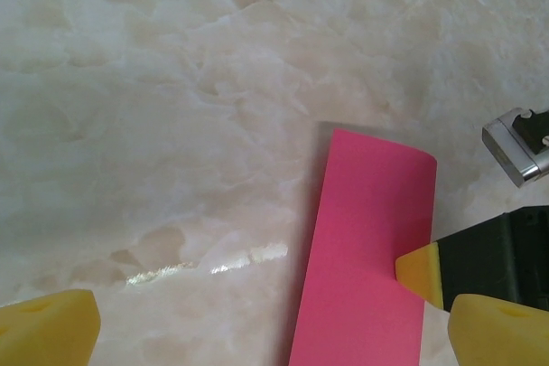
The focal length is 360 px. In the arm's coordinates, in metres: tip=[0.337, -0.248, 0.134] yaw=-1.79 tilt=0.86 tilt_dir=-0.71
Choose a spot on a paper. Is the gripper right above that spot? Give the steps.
Paper: at (358, 330)
Where the gripper would land: (167, 294)
Offset right in the image ≈ 0.112 m
Offset up in the image ≈ -0.021 m
Image right, in the arm's axes = (cos(yaw), sin(yaw)) = (cos(-1.79), sin(-1.79)) = (-0.217, -0.976)
Image up, in the arm's axes = (-sin(yaw), cos(yaw)) = (0.976, -0.217)
Move = offset right × image right + offset up × image up = 0.112 × (-0.217, -0.976) + (-0.021) × (0.976, -0.217) = (-0.045, -0.105) m
Goal = tip + move = (0.337, -0.248) + (-0.045, -0.105) = (0.292, -0.353) m
Distance to move = √((-0.045)² + (-0.105)²) = 0.114 m
Lined up (within 0.02 m)? 0.114 ≥ 0.02, so no
